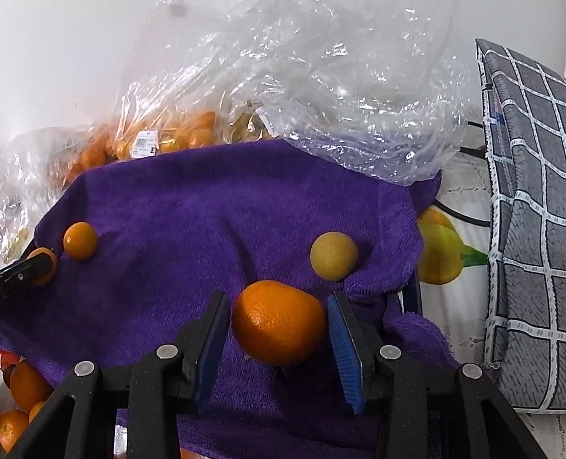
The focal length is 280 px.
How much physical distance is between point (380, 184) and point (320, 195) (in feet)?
0.165

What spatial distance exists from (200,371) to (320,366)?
7.0 centimetres

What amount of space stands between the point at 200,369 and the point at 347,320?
5.2 cm

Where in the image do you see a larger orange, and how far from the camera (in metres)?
(279,322), 0.108 metres

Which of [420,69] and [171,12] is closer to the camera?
[420,69]

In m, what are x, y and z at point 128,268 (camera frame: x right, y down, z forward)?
(-0.121, 0.031, 0.197)

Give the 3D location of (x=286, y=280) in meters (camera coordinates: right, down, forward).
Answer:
(0.002, 0.030, 0.164)

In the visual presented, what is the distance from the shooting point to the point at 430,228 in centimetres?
17.7

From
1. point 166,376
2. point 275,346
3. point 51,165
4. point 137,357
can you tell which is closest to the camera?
point 166,376

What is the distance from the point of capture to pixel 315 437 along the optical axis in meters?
0.098

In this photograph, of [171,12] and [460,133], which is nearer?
[460,133]

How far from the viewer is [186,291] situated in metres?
0.173

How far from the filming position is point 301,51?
222 millimetres

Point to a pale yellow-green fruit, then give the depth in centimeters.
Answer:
(334,256), 14.7 centimeters

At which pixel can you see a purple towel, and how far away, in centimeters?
(203, 212), 22.5 centimeters

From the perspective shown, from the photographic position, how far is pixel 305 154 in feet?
0.678

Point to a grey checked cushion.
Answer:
[557,235]

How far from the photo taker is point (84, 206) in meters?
0.264

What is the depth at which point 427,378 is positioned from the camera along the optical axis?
6.8 centimetres

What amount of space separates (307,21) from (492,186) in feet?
0.651

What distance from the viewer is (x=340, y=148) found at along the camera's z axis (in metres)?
0.187
